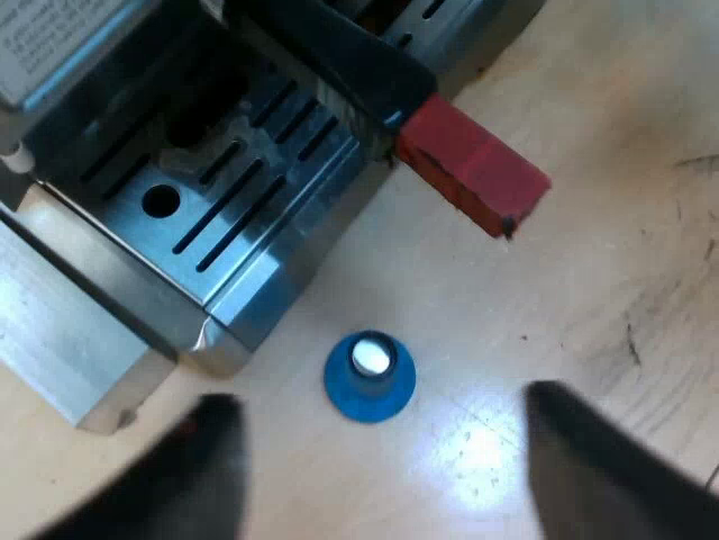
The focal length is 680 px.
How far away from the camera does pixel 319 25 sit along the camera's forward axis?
0.703 feet

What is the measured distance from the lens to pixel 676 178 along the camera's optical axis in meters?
0.416

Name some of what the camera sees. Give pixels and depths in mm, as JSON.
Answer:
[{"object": "steel espresso machine", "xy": [243, 207], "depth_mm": 349}]

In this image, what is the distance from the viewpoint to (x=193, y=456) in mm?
92

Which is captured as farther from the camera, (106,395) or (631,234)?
(631,234)

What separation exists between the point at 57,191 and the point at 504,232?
25.0cm

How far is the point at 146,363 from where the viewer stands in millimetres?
344

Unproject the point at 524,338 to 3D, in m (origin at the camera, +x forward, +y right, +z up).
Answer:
(0.388, 0.089, -0.029)

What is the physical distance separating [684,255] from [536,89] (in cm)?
13.6

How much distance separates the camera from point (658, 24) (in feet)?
1.469

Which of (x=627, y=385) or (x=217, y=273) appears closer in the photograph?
(x=217, y=273)

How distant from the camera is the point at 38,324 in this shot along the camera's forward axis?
1.104 ft

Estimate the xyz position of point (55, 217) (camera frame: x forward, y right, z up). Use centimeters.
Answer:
(35.0, -16.0, 3.5)

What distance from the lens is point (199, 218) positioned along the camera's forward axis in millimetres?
347

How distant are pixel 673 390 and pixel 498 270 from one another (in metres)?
0.116

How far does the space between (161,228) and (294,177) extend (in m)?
0.073

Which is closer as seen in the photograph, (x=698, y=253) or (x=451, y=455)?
(x=451, y=455)

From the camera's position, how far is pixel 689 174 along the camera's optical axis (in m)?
0.417
